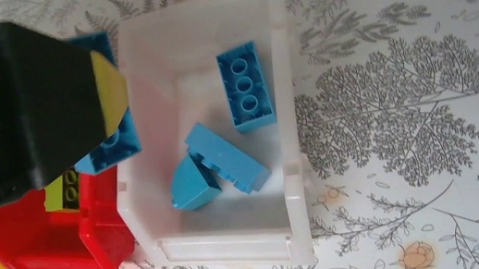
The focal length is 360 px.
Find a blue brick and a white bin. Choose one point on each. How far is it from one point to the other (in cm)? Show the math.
Blue brick: pixel (248, 95), depth ≈ 27.3 cm
White bin: pixel (172, 44), depth ≈ 28.1 cm
Offset across the image ≈ 7.1 cm
Depth offset = 28.1 − 27.3 = 0.8 cm
Straight-line distance = √(offset across the image² + depth offset²) = √(7.1² + 0.8²) = 7.1 cm
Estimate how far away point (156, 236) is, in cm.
26.4
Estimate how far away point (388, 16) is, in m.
0.266
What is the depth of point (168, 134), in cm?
30.0
